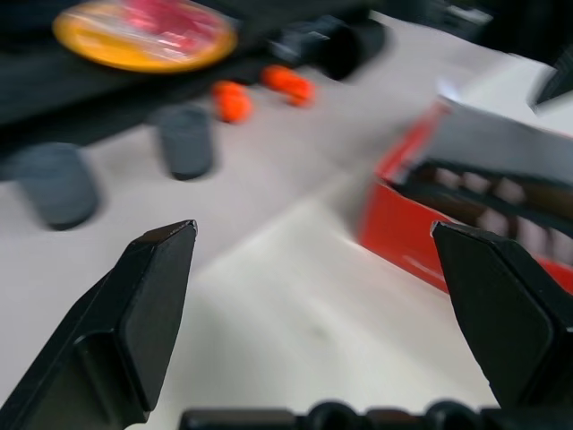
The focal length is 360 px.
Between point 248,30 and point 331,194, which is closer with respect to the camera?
point 331,194

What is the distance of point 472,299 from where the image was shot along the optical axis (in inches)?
3.31

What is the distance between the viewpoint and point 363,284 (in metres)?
0.288

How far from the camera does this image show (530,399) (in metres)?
0.065

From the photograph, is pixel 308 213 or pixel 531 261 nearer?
pixel 531 261

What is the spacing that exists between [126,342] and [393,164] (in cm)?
24.6

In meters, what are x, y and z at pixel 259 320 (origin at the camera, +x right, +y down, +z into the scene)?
(-0.019, 0.079, 0.264)

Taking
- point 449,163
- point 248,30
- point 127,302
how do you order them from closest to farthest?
point 127,302 < point 449,163 < point 248,30

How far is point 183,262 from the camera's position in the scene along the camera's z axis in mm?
92

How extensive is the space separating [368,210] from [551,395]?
228 millimetres

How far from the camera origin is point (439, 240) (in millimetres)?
102

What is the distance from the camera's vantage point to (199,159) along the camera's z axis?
35.6 centimetres

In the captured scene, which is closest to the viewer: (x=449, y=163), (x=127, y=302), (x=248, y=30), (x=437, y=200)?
(x=127, y=302)

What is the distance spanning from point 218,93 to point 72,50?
168 mm

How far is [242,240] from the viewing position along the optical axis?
0.318 metres

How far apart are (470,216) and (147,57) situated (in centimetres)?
36.0

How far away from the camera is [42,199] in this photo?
290 mm

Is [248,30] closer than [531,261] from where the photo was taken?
No

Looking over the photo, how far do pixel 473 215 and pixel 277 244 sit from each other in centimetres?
15.8

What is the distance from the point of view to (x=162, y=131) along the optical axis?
1.121 ft

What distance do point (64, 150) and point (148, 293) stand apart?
11.96 inches

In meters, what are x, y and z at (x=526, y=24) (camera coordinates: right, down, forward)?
(0.581, -0.459, 0.828)

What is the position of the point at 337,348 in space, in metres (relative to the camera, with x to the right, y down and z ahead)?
(0.037, 0.095, 0.249)
